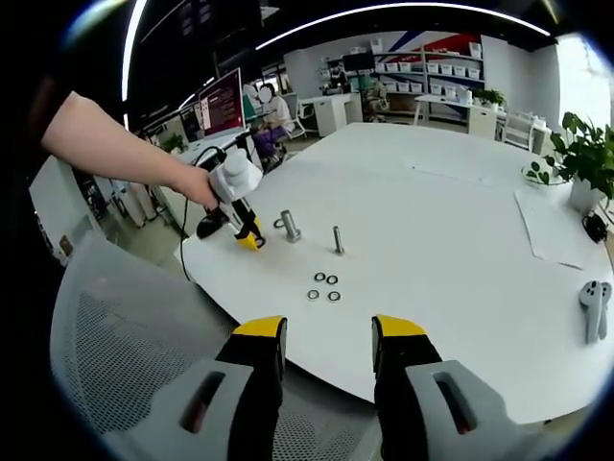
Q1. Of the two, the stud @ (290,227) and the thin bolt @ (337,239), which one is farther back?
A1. The stud

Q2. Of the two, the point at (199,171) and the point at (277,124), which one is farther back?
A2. The point at (277,124)

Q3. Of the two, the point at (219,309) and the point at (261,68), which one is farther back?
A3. The point at (261,68)

